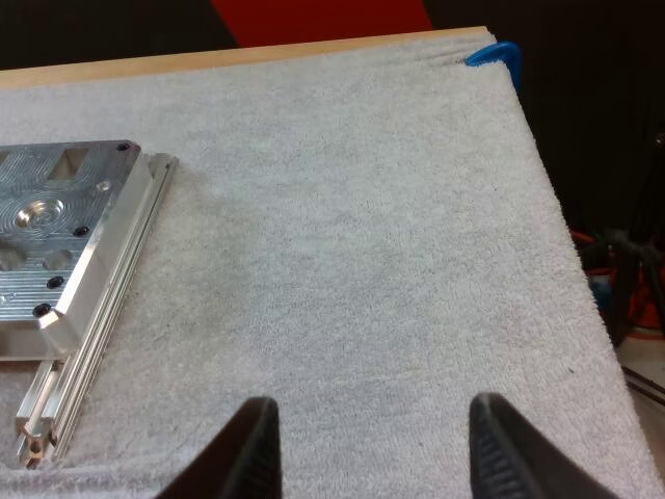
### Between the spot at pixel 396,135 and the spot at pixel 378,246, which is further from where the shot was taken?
The spot at pixel 396,135.

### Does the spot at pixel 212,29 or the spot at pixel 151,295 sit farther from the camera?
The spot at pixel 212,29.

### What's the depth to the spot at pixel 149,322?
440 mm.

